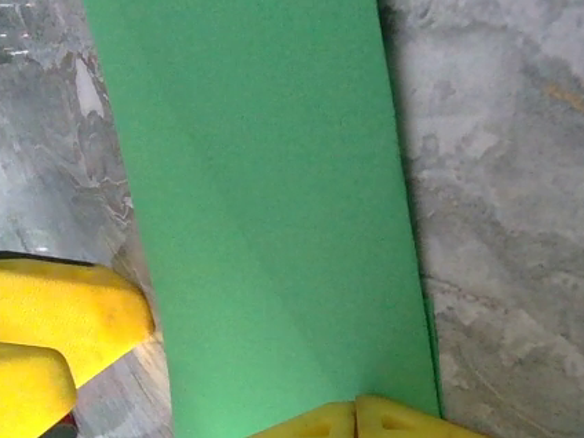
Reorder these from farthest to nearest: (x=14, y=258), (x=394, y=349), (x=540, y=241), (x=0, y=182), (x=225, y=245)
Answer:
(x=0, y=182) → (x=14, y=258) → (x=225, y=245) → (x=394, y=349) → (x=540, y=241)

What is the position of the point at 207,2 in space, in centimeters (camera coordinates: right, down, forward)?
(-1.4, -3.7, 9.5)

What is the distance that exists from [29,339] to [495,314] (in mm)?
166

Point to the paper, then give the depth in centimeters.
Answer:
(254, 164), 9.7 centimeters

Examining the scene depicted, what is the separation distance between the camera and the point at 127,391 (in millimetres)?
239

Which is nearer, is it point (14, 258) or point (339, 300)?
point (339, 300)

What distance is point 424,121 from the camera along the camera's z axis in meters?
0.066

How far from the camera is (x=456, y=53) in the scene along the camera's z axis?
0.060 m

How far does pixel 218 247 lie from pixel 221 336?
0.025 meters

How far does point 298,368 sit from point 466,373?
0.041 meters

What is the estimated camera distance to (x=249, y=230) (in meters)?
0.105

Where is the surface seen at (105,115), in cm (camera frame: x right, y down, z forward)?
(-5.4, -3.0, 16.3)

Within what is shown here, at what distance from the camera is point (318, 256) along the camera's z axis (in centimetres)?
8.9

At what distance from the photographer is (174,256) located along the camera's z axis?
0.141 meters

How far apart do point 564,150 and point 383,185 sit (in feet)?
0.084

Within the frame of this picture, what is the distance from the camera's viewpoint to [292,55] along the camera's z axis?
0.261 ft

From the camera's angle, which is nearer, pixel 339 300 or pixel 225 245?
pixel 339 300

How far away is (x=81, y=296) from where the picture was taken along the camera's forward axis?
181 mm
